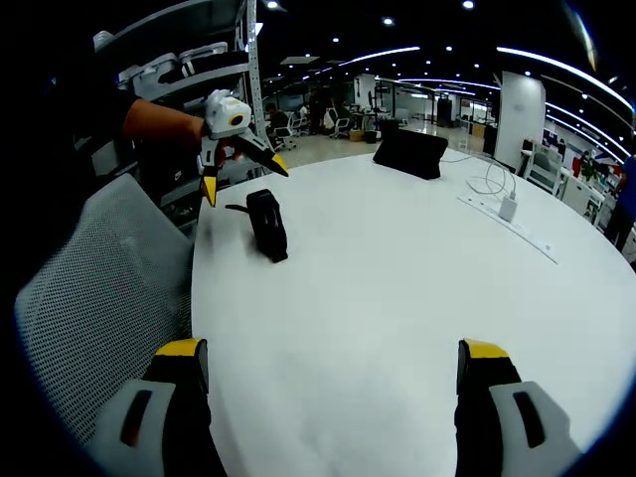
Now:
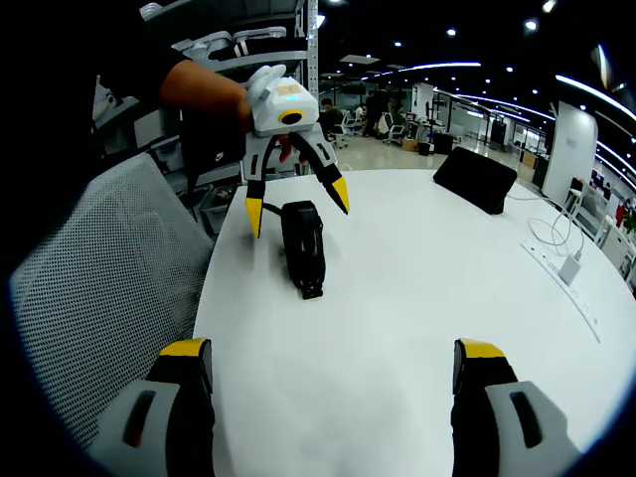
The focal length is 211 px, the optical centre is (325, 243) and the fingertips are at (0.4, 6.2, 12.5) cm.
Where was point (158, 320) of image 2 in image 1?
[155, 320]
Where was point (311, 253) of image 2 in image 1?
[273, 225]
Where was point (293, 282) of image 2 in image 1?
[264, 253]
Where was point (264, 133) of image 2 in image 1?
[216, 136]
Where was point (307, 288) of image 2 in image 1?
[275, 256]
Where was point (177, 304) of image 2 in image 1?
[171, 305]
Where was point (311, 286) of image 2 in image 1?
[278, 253]
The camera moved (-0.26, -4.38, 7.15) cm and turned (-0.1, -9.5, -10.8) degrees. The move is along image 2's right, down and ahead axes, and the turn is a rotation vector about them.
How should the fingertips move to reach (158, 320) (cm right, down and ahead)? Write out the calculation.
Same point in image 1: (155, 320)
Lens distortion: too large to triangulate
Depth: about 17.5 cm
Right of the camera: about -19.4 cm
Down from the camera: about 8.9 cm
From the fingertips = (right, down, depth) - fingertips = (-19.4, 8.9, 17.5) - (0.4, 6.2, 12.5) = (-19.8, 2.7, 5.0) cm
Would the fingertips close on that exact spot? no
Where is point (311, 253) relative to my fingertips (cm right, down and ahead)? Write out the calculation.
Same point in image 1: (273, 225)
Lens distortion: small
Corrected for the turn = (273, 225) rotated by (0.1, 9.5, 10.8) degrees = (313, 219)
Disparity in y = 219 - 253 = -34 px
Pixels from centre = 219 - 243 = -24 px
Depth = (focal length * move down - pixels from centre * move ahead) / disparity = (211 * (-4.38) - (-24) * 7.15) / (-34) = (-924.18 - (-171.6)) / (-34) = -752.58 / (-34) = 22.1 cm
Right of the camera = (x - centre x) * depth / focal length = (311 - 325) * 22.1 / 211 = -1.5 cm
Down from the camera = (y - centre y) * depth / focal length = (253 - 243) * 22.1 / 211 = 1.0 cm
From the fingertips = (right, down, depth) - fingertips = (-1.5, 1.0, 22.1) - (0.4, 6.2, 12.5) = (-1.9, -5.2, 9.6) cm
Would the fingertips close on that exact spot? no
